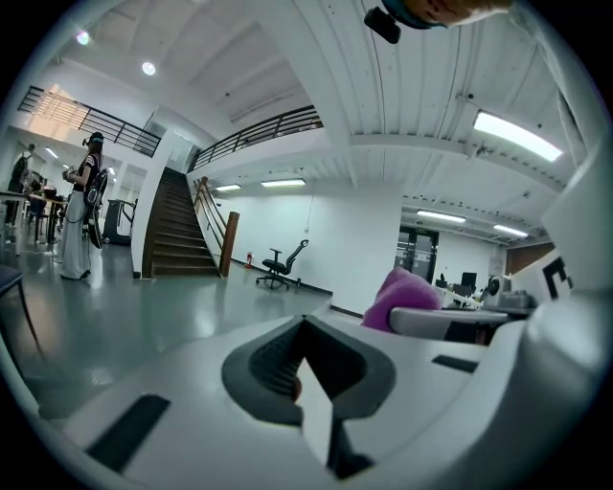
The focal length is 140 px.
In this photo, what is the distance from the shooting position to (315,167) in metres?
2.724

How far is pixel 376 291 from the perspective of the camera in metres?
2.511

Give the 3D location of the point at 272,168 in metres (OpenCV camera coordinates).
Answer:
(-0.770, -1.736, 3.020)

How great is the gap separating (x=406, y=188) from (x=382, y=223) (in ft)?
3.433

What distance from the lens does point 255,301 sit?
1.810 m

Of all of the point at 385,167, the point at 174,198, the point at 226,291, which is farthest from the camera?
the point at 174,198

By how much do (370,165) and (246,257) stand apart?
372.0 cm

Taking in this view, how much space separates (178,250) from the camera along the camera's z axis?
2.051 meters

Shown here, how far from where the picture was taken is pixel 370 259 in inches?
103.89

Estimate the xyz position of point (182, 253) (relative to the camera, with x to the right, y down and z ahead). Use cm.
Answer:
(-220.2, 14.3, 211.2)

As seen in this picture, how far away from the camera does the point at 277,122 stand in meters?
2.507

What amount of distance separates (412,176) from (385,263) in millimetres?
1716

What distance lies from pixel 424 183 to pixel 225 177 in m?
4.750

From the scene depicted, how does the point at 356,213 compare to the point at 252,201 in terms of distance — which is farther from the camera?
the point at 252,201

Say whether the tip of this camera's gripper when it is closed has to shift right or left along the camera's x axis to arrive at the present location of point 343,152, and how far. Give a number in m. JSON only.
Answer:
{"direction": "right", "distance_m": 0.515}

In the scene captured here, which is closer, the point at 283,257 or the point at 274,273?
the point at 274,273

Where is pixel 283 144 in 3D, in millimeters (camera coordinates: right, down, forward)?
(-382, -1726, 2157)

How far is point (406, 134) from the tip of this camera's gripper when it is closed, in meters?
2.351

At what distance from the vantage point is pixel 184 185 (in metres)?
3.556

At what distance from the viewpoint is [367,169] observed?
241.7cm

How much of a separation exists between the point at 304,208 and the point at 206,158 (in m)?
4.073

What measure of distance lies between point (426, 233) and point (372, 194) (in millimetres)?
3081

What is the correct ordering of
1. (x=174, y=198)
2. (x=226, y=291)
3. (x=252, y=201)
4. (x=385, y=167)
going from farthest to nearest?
(x=252, y=201)
(x=174, y=198)
(x=385, y=167)
(x=226, y=291)

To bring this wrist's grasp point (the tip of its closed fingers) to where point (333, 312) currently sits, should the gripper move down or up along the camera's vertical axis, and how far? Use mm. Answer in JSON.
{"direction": "down", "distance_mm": 1276}

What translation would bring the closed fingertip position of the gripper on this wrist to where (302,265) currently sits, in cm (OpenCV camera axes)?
(-10.3, 40.3, 307.6)

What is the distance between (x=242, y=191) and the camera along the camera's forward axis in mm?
4305
